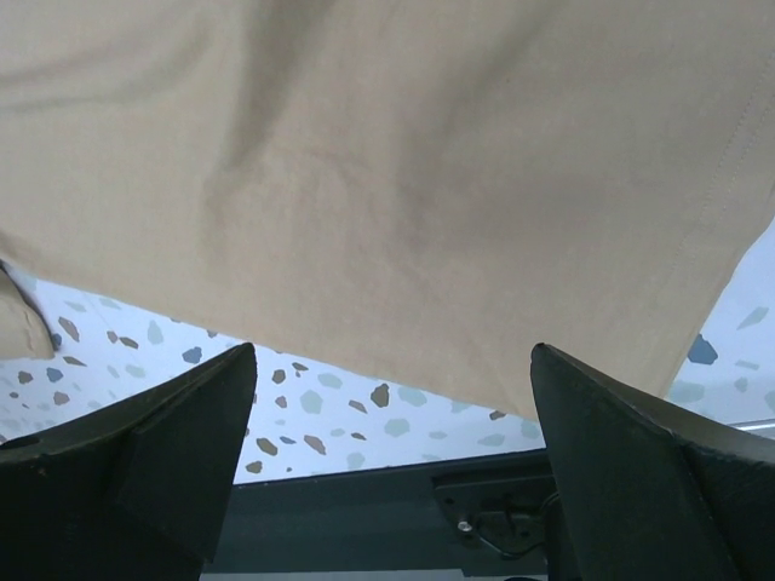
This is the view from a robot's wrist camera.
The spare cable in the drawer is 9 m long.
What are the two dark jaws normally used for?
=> Gripping and picking things up
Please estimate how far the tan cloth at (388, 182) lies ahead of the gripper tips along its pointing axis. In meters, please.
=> 0.104 metres.
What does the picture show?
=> A robot gripper's dark fingers are over a large piece of tan fabric lying on a white surface with a speckled, terrazzo-like pattern.
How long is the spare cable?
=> The spare cable is 9 m long.
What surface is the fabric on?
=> A white, terrazzo-patterned surface
